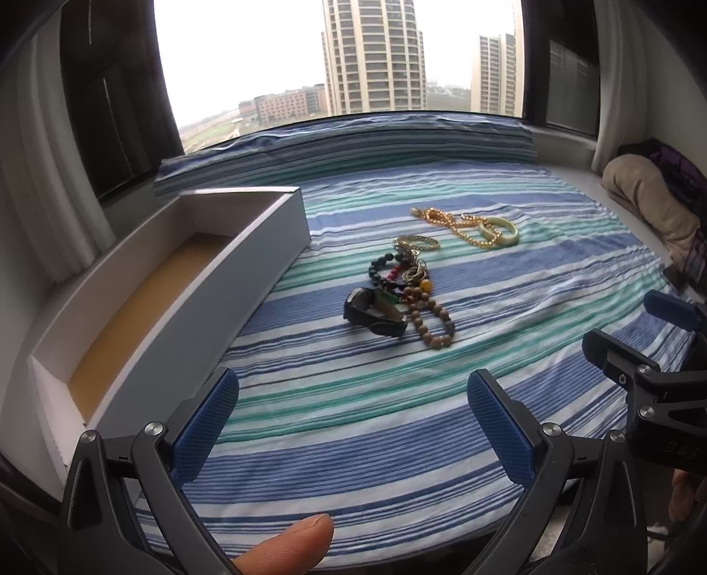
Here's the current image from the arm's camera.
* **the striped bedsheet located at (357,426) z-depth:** 240 mm
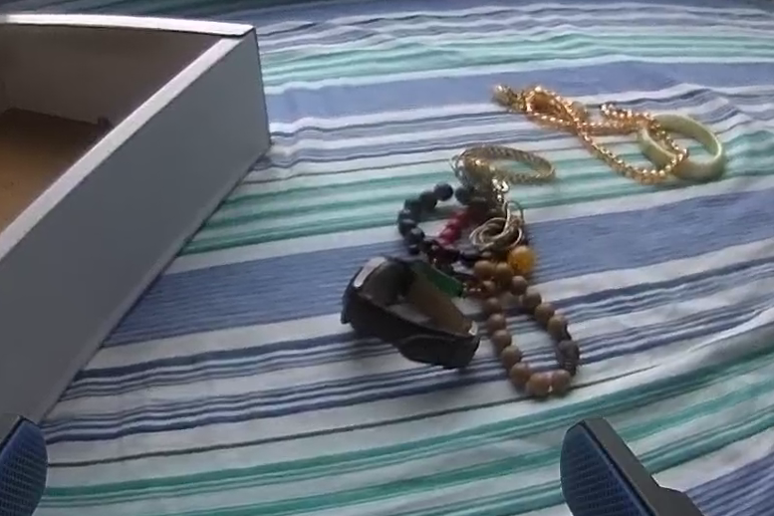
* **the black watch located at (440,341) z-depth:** 301 mm
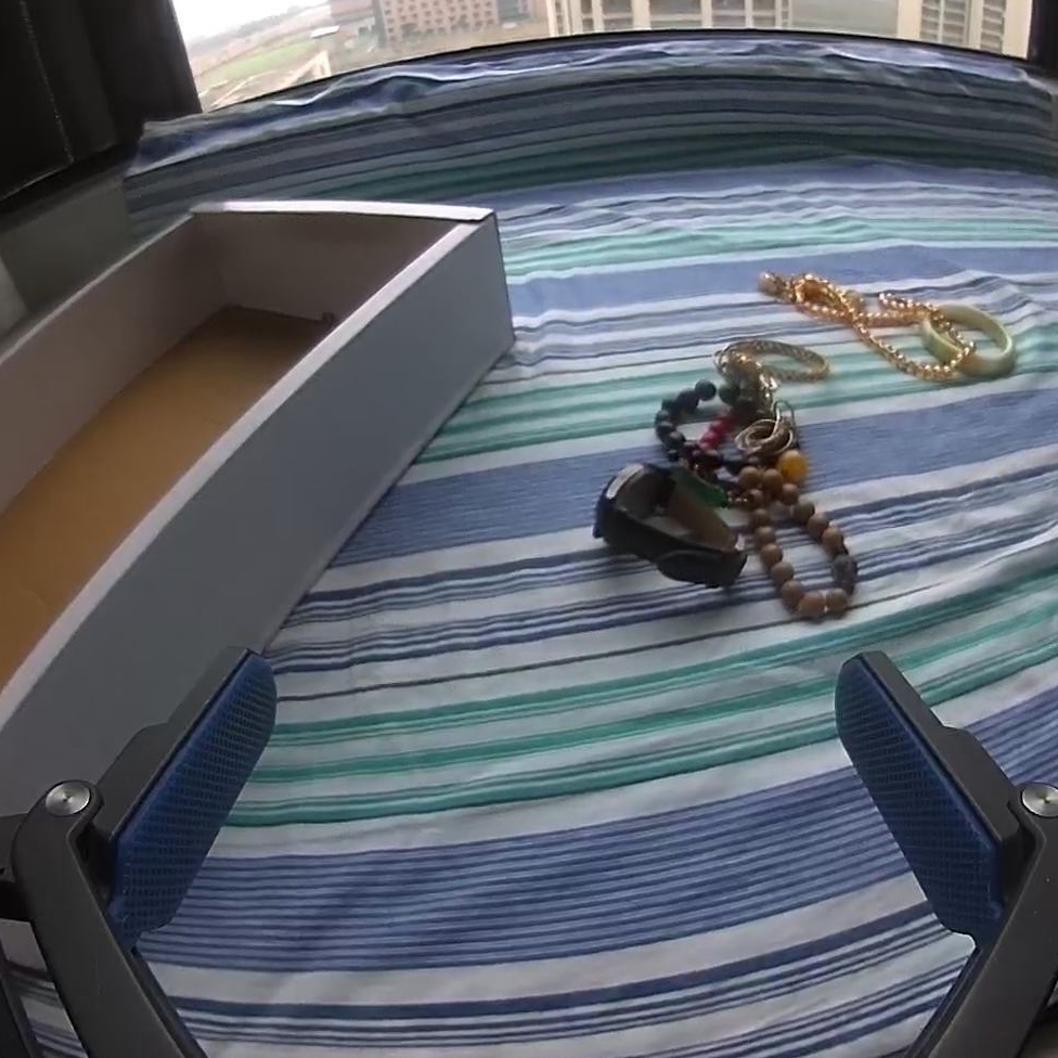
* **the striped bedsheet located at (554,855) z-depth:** 228 mm
